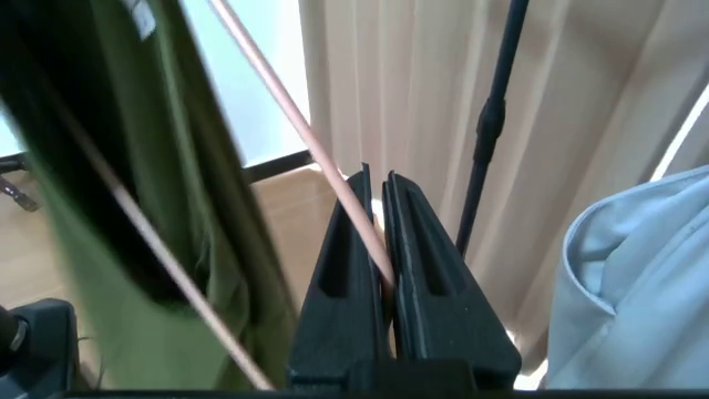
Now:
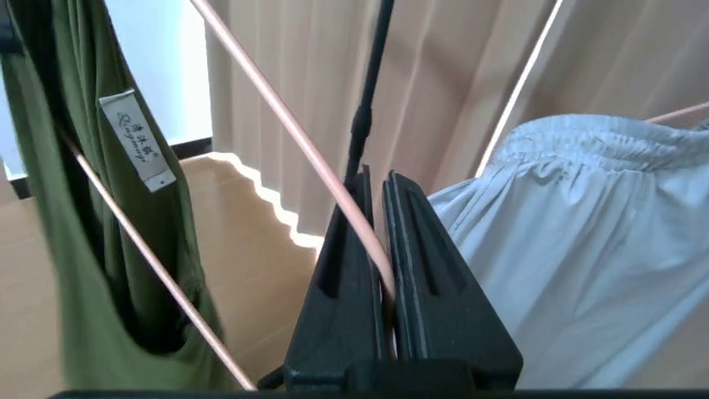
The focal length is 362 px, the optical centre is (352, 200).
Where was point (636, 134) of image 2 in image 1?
out of view
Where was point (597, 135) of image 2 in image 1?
out of view
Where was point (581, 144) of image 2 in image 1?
out of view
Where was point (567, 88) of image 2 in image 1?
out of view
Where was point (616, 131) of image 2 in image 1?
out of view
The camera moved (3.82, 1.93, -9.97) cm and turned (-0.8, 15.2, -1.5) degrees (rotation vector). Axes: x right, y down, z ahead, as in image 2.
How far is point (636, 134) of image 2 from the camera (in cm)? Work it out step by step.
Match in image 1: out of view, so can't triangulate
Depth ≈ 26.7 cm
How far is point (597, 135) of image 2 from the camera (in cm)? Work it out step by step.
Match in image 1: out of view, so can't triangulate
Depth ≈ 27.3 cm
